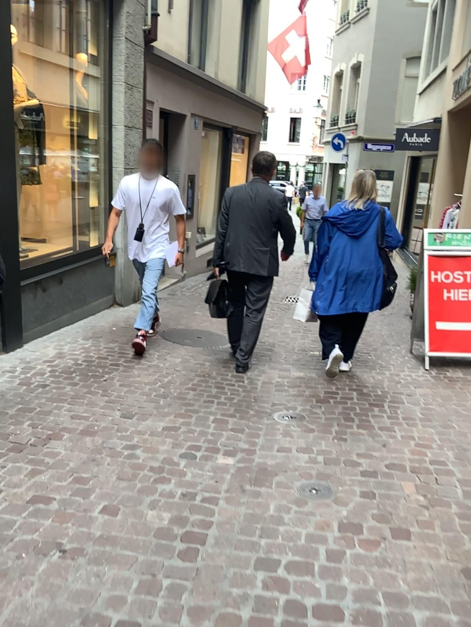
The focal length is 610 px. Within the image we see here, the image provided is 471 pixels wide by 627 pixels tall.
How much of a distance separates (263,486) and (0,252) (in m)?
1.77

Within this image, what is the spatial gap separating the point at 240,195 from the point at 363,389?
1698mm

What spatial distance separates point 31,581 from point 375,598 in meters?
1.17

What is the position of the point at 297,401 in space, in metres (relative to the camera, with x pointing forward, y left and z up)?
(4.12, -0.42, -0.59)

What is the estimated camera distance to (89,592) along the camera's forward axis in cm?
203

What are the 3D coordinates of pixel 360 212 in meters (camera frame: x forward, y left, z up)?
(4.46, -0.92, 0.74)

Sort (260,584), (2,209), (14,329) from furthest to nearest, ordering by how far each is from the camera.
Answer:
(14,329)
(2,209)
(260,584)

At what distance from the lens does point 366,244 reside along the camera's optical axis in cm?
448

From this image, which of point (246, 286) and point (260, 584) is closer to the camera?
point (260, 584)

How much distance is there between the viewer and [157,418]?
3.64m

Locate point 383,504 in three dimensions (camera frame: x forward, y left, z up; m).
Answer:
(2.75, -0.67, -0.87)

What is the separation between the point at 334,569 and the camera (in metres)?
2.25

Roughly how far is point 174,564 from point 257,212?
2.88 m

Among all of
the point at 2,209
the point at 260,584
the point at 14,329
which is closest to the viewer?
the point at 260,584

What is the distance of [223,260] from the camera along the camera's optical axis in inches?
185

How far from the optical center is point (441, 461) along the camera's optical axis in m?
3.22

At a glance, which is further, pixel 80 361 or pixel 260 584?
pixel 80 361

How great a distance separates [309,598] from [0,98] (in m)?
3.49

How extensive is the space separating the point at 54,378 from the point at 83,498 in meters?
1.65

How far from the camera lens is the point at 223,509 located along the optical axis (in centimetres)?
264

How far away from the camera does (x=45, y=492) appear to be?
2646mm

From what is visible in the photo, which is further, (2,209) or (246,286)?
(246,286)

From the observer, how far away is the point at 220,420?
3677mm
